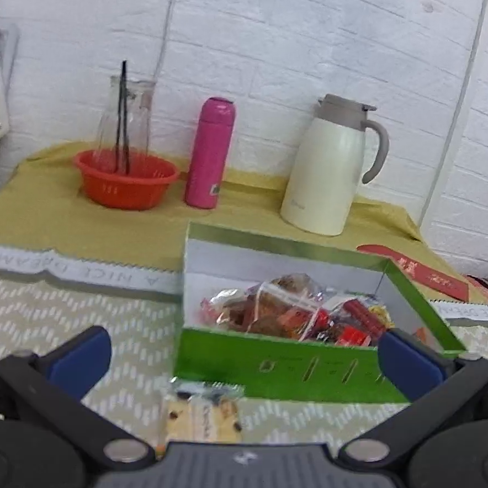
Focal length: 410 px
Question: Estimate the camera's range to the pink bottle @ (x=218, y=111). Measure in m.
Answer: About 0.683m.

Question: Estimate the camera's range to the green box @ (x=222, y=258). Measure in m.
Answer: About 0.503m.

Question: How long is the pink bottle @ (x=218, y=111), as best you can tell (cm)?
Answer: Roughly 20.0cm at its longest.

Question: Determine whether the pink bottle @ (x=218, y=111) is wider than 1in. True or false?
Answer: true

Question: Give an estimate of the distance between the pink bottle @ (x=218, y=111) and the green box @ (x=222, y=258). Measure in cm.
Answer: About 29.8cm, straight-line.

